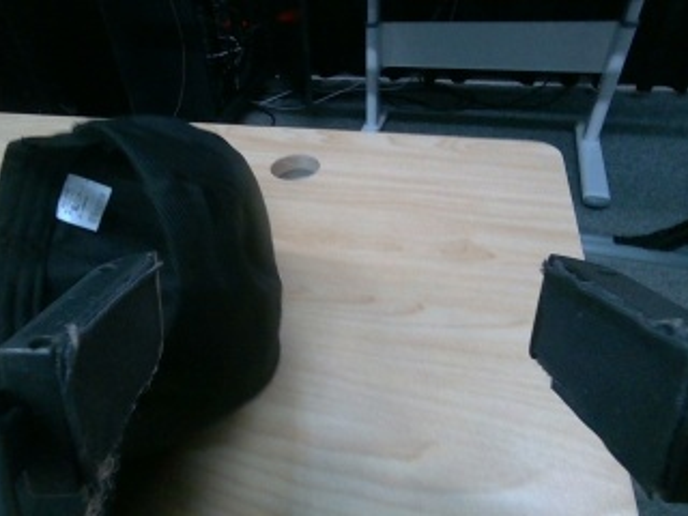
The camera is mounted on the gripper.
> In terms of distance from the camera, does the surface at column 306, row 29 exceed the surface at column 396, row 456? Write 1 for yes and 0 for no.
1
> Which would the camera see as farther away: the surface at column 635, row 338 or the surface at column 534, row 409?
surface at column 534, row 409
> how far is the surface at column 682, row 192 from the surface at column 680, row 274 in real life
(Unit: centimeters) Leave out the unit.
40.9
> Estimate how far from the lens the surface at column 680, row 274 is. (Unit: centimeters) Leave out the unit.
119.0
> How much is the distance from the surface at column 529, row 403 to the surface at column 635, row 338 in centimeters? Leave out the unit.
21.2
> Which is nearer to the camera, would you say: the surface at column 682, row 192 or the surface at column 529, row 403?
surface at column 529, row 403
